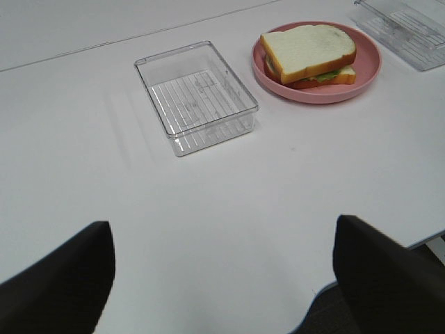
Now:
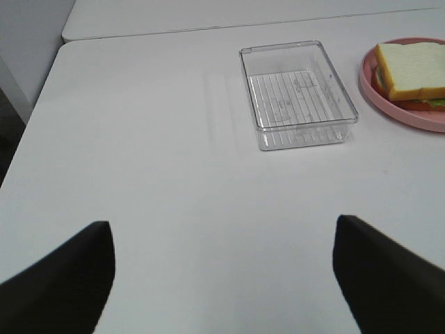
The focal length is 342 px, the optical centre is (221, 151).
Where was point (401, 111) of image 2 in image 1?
[294, 92]
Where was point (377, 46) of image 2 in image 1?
[261, 36]
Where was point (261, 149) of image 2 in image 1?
[177, 156]
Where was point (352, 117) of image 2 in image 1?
[254, 106]
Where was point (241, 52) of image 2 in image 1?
[136, 64]
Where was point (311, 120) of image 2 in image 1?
[219, 116]
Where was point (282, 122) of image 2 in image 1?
[192, 125]
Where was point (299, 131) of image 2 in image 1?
[209, 130]
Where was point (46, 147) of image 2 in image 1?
out of view
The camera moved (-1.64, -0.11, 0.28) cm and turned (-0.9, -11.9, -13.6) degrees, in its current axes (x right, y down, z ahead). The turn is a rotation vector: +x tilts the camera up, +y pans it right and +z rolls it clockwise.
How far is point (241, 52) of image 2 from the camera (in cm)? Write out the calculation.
Match in image 1: (136, 64)
Lens distortion: small
With the camera's turn undone = (136, 64) rotated by (0.9, 11.9, 13.6) degrees = (231, 51)
Disparity in x = 231 - 241 = -10 px
Pixels from centre = 231 - 221 = 10 px
Depth = (focal length * move right - pixels from centre * move ahead) / disparity = (342 * (-1.64) - 10 * 0.28) / (-10) = (-560.88 - 2.8) / (-10) = -563.68 / (-10) = 56.4 cm
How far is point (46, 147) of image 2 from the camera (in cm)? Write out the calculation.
Match in image 1: out of view, so can't triangulate
Estimated depth: about 49.7 cm
